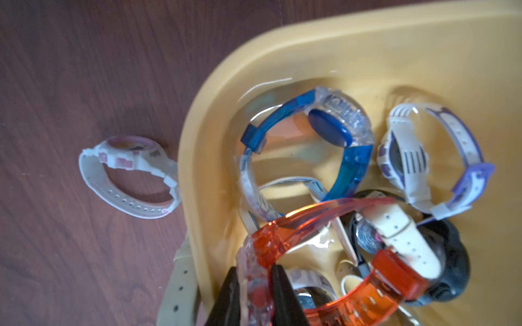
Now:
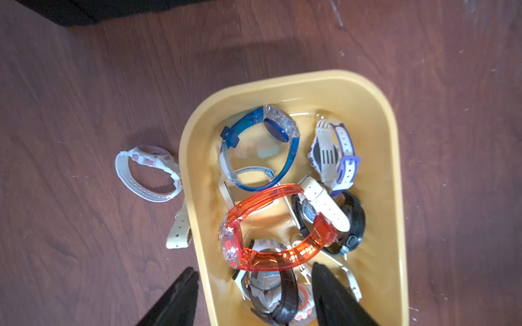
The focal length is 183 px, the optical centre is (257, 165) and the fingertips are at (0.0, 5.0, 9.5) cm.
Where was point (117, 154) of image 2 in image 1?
[81, 153]
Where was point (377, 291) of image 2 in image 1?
out of view
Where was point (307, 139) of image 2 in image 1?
[376, 134]
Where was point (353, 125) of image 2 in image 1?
[466, 110]
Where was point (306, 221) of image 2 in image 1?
[364, 250]
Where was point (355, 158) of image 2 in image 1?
[488, 167]
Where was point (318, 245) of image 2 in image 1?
[393, 298]
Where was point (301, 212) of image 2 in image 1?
[357, 236]
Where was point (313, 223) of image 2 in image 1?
[375, 256]
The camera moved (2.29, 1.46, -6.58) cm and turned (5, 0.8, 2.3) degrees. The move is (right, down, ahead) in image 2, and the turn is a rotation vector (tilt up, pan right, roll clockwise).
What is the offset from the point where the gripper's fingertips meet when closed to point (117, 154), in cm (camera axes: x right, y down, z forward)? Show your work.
Same point in image 1: (81, 153)
Lens distortion: small
Corrected for the turn = (81, 153) rotated by (-5, -0.8, -2.3) degrees = (76, 176)
Shift in x = 76 - 117 = -41 px
Pixels from centre = 76 - 257 = -181 px
Depth = (focal length × move right - pixels from centre × move ahead) / shift = (183 × 2.29 - (-181) × (-6.58)) / (-41) = (419.07 - 1190.98) / (-41) = -771.91 / (-41) = 18.8 cm
Right of the camera = (x - centre x) × depth / focal length = (117 - 257) × 18.8 / 183 = -14.4 cm
Down from the camera = (y - centre y) × depth / focal length = (154 - 165) × 18.8 / 183 = -1.1 cm
Offset = (right, down, depth) - fingertips = (-14.4, -1.1, 18.8) - (0.0, 5.0, 9.5) = (-14.4, -6.1, 9.3) cm
Between the fingers? no
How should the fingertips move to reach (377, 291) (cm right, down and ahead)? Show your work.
Same point in image 1: out of view, so can't triangulate
Depth ≈ 18.3 cm
Right of the camera ≈ 12.0 cm
Down from the camera ≈ 11.8 cm
Offset = (right, down, depth) - fingertips = (12.0, 11.8, 18.3) - (0.0, 5.0, 9.5) = (12.0, 6.8, 8.8) cm
Between the fingers? no
